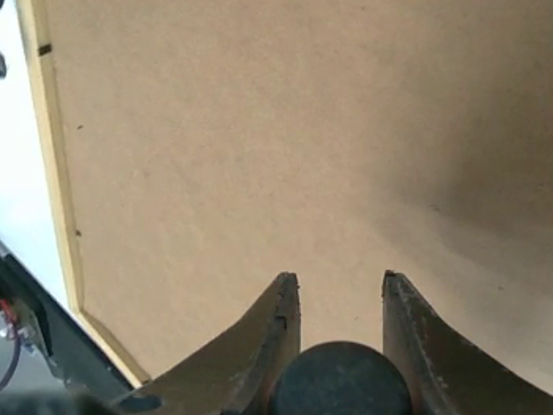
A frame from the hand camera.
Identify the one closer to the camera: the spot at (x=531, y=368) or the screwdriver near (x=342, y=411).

the screwdriver near (x=342, y=411)

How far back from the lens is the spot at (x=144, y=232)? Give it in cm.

30.4 centimeters

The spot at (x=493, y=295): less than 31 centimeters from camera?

yes

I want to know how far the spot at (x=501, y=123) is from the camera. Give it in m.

0.127 meters

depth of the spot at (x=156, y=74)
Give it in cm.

23.0 centimeters

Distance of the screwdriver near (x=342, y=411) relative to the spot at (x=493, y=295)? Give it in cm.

7.7 centimeters

